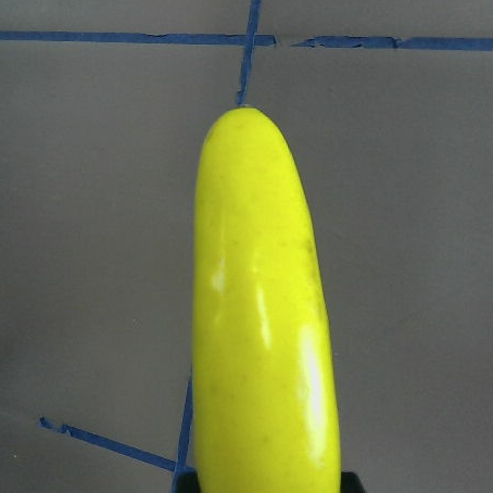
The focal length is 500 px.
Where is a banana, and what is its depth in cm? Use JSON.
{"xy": [265, 392], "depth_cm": 12.1}
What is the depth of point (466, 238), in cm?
39.0
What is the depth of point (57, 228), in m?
0.520
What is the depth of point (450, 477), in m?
0.385
